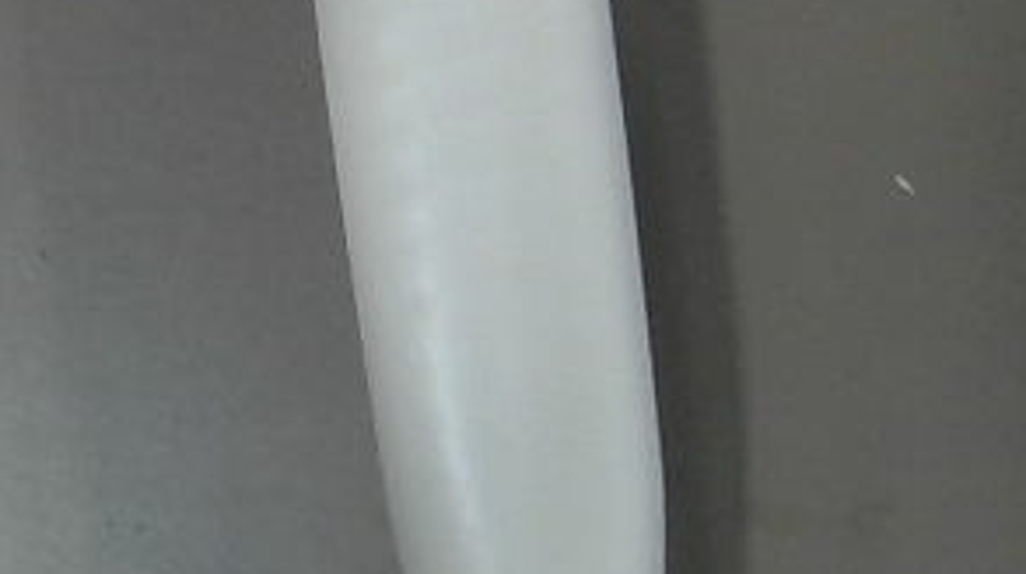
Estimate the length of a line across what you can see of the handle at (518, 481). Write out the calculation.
Real size ≈ 3.6 cm
Edges: (390, 498), (661, 464)
Size in pixels = √((661 - 390)² + (498 - 464)²) = 273 px
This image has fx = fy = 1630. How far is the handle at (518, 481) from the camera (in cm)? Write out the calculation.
Depth = focal length × real size / size in pixels = 1630 × 3.6 / 273 = 21.5 cm
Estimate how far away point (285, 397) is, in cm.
27.4
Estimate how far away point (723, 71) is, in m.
0.265
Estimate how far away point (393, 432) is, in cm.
21.7
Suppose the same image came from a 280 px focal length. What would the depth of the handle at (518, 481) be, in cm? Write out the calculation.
Depth = focal length × real size / size in pixels = 280 × 3.6 / 273 = 3.7 cm
